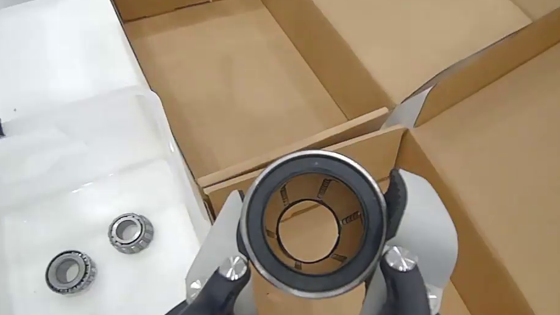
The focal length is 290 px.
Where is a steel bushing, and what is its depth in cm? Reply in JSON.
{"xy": [130, 233], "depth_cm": 27.8}
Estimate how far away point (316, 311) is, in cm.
27.1
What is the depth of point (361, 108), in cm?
33.5
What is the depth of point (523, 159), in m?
0.240
